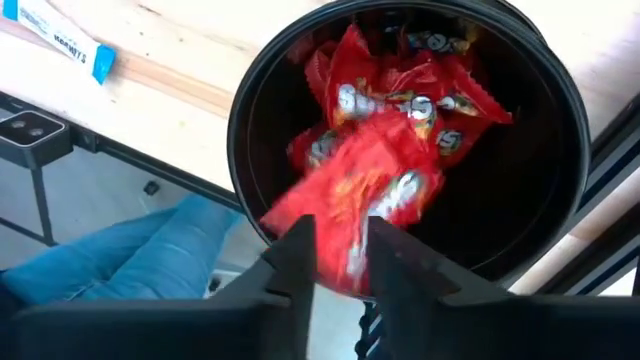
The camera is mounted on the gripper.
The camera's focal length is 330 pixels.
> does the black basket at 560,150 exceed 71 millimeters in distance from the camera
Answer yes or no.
Yes
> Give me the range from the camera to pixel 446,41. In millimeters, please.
About 175 millimeters from the camera.
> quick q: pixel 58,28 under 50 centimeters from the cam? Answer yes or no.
Yes
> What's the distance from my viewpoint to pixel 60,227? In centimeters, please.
Roughly 193.8 centimeters from the viewpoint.
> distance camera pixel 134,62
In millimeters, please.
Looks like 271 millimeters.
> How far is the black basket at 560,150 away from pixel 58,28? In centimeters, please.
About 35.2 centimeters.
